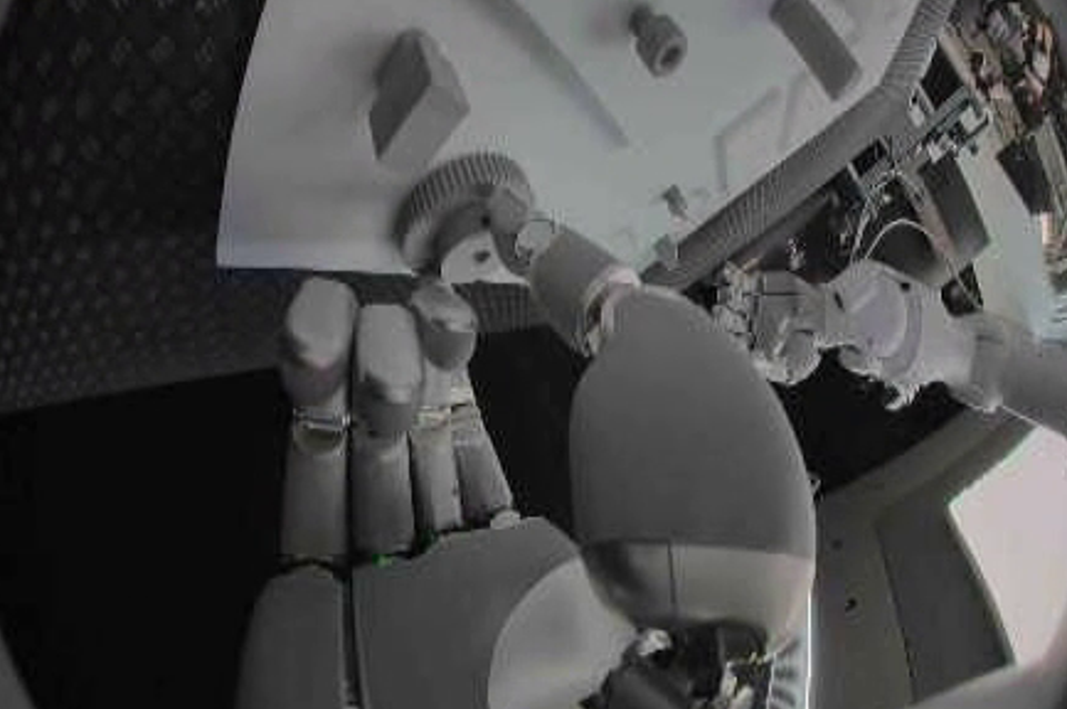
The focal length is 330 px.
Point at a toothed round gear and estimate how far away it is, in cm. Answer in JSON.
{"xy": [462, 185], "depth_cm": 11.7}
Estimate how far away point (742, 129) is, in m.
0.169
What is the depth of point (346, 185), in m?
0.101
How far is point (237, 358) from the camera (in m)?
0.149
